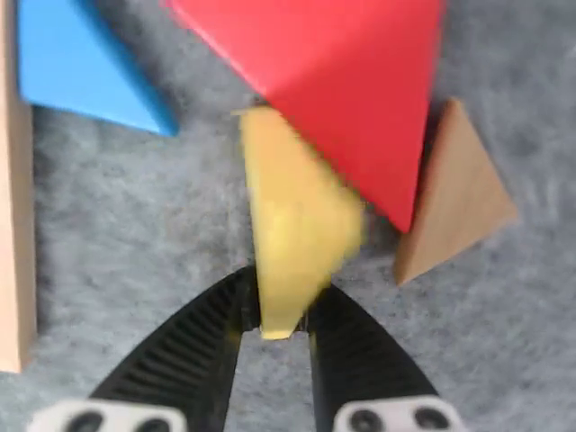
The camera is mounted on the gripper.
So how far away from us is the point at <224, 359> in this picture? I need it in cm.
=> The depth is 9.2 centimeters.
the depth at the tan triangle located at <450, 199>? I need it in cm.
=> Looks like 10.1 centimeters.
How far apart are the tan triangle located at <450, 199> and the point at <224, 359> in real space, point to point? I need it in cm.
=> Around 6.6 centimeters.
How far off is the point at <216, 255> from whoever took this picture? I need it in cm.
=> Around 12.0 centimeters.
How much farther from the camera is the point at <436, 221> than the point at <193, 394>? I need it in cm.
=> Just about 2.3 centimeters.
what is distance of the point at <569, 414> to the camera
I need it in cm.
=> Somewhere near 14.3 centimeters.
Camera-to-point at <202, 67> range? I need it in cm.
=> Approximately 9.7 centimeters.
